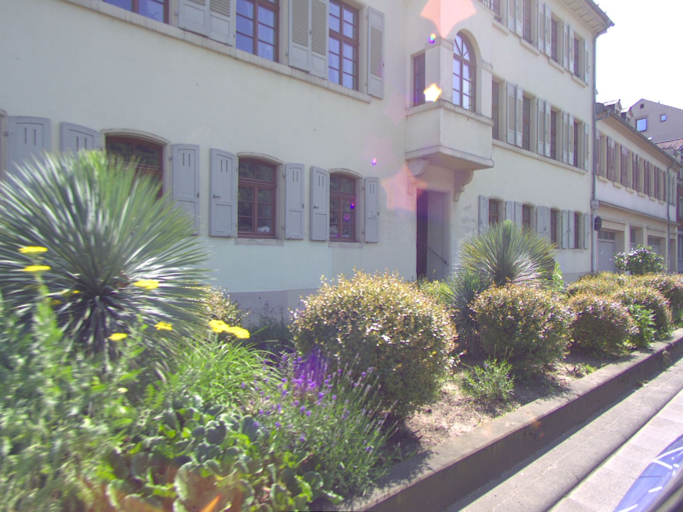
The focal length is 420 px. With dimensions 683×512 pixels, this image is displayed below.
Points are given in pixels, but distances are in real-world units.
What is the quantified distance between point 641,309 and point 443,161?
6082 mm

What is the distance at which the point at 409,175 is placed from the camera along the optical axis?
10.7m

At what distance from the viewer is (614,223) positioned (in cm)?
2047

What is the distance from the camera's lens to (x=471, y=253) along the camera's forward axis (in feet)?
19.0

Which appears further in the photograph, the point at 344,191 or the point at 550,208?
the point at 550,208

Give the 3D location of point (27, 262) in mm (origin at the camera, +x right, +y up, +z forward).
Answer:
(-1543, -29, 2030)

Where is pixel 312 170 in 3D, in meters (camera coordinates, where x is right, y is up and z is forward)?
(-0.60, 1.68, 8.64)

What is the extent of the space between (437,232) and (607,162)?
12817mm

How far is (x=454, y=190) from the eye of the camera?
472 inches

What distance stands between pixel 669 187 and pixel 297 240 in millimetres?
30639

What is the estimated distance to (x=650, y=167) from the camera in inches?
1005

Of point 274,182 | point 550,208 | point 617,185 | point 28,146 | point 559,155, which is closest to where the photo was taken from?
point 28,146

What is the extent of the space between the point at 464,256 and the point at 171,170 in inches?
187

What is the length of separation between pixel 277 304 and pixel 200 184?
255cm

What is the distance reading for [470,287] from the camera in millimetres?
5429

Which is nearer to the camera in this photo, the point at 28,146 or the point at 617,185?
the point at 28,146

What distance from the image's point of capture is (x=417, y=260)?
10980mm

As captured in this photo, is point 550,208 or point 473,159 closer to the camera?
point 473,159

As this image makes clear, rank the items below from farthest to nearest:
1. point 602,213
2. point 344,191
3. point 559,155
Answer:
point 602,213 > point 559,155 > point 344,191

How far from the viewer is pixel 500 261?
5.70 m

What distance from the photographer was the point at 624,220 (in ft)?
70.5

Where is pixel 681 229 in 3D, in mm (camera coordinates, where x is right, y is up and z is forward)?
(24435, 1837, 31462)

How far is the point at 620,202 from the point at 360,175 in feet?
58.4
